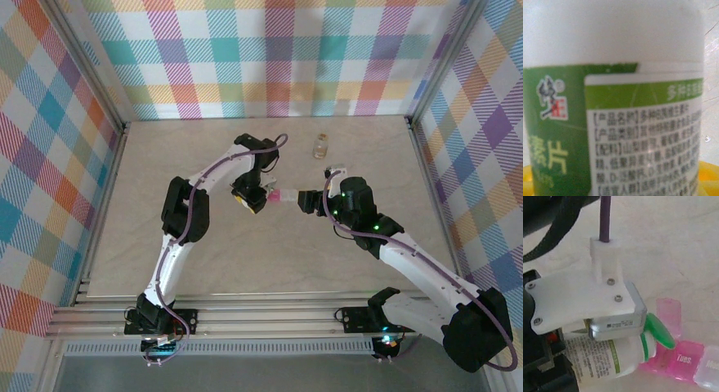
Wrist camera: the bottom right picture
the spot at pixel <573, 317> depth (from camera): 8.9 inches
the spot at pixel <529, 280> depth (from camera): 10.6 inches
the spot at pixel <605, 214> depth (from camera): 9.3 inches
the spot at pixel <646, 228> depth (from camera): 19.6 inches
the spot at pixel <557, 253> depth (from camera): 22.3 inches
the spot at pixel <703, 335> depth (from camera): 13.1 inches
